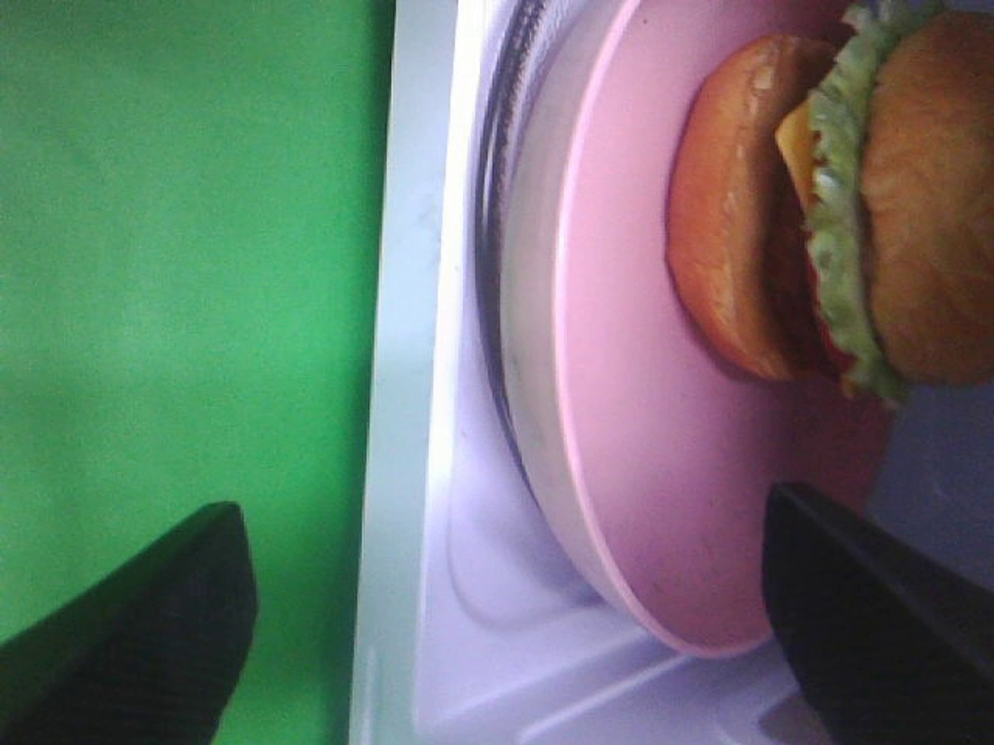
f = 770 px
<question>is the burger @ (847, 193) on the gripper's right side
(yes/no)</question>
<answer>Yes</answer>
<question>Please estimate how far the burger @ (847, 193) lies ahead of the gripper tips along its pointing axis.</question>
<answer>104 mm</answer>
